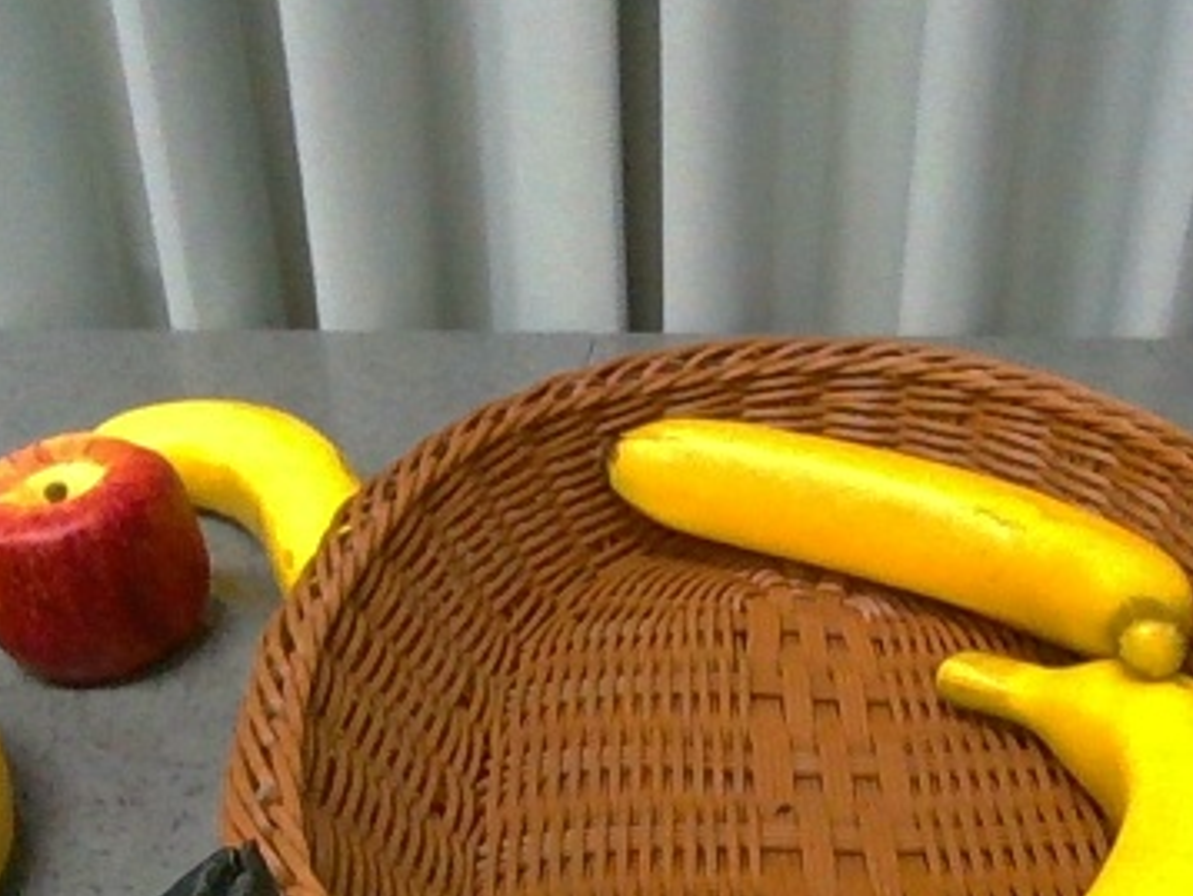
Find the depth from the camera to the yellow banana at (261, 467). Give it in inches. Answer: The distance between the camera and the yellow banana at (261, 467) comes out to 17.4in.
